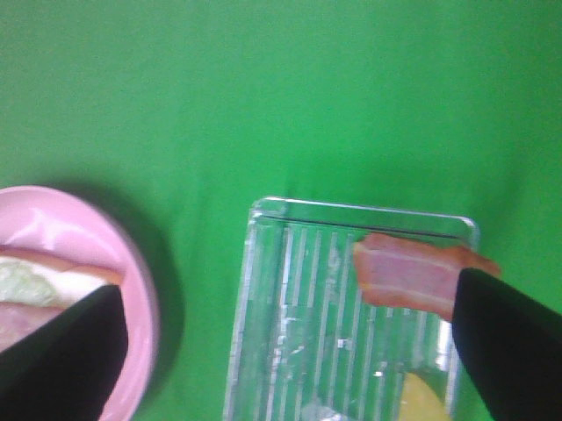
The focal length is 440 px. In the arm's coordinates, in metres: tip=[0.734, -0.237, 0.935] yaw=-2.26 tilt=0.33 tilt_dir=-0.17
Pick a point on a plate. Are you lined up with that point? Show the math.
Plate: pixel (47, 219)
Spot straight below the gripper: (320, 217)
Gap right in the image: about -0.215 m
Gap up in the image: about -0.008 m
Image right, in the arm's axes = (cos(yaw), sin(yaw)) = (cos(-2.26), sin(-2.26)) = (-0.636, -0.772)
Image up, in the arm's axes = (-sin(yaw), cos(yaw)) = (0.772, -0.636)
Move = gap right * image right + gap up * image up = -0.215 * (-0.636, -0.772) + (-0.008) * (0.772, -0.636) = (0.131, 0.171) m
New position = tip + move = (0.734, -0.237) + (0.131, 0.171) = (0.865, -0.066) m
Distance to move = sqrt(0.131^2 + 0.171^2) = 0.215 m
Lined up (within 0.02 m)? 0.215 >= 0.02, so no
